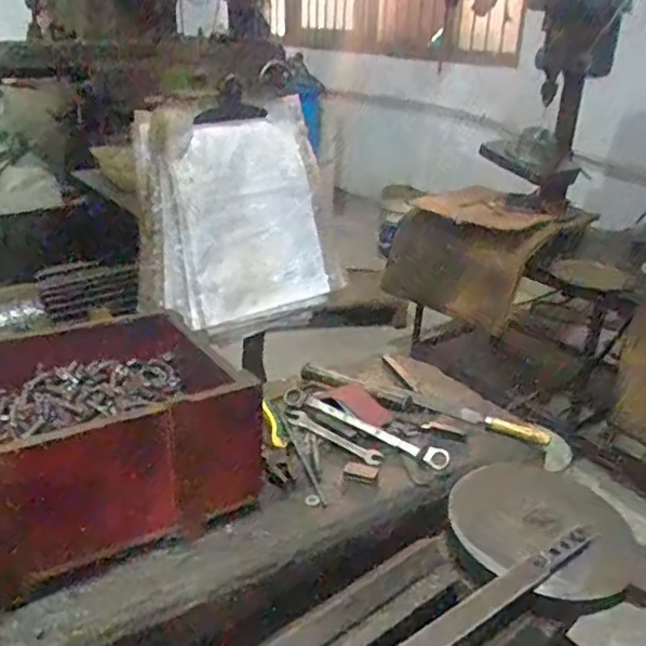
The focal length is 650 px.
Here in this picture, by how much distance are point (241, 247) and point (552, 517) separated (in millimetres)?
559

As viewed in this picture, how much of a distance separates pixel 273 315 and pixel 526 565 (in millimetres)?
504

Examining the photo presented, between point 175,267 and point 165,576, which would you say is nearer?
point 165,576

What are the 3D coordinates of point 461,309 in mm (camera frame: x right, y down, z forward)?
(225, -22, 1049)

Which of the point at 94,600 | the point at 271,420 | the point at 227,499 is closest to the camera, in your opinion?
the point at 94,600

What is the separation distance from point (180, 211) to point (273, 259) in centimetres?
15.8

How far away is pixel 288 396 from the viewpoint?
94.9 centimetres

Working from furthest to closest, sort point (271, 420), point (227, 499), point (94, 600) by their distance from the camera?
point (271, 420) > point (227, 499) > point (94, 600)

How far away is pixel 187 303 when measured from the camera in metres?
0.906

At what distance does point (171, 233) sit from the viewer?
0.903 metres

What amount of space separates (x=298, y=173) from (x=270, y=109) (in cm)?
11.1

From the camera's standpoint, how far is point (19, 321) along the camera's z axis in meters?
0.887

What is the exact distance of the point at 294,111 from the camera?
3.142ft

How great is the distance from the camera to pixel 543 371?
1058 mm

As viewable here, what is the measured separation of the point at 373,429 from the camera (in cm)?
87.4

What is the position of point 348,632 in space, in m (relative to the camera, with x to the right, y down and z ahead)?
(0.024, 0.292, 0.610)

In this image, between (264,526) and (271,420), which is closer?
(264,526)

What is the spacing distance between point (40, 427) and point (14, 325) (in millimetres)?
246

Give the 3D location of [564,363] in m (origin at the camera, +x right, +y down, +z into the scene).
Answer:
(0.381, 0.064, 1.021)

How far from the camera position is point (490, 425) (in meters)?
0.890

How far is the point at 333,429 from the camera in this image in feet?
2.852

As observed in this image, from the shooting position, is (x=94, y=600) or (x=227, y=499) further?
(x=227, y=499)

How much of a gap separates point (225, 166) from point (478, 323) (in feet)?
1.547
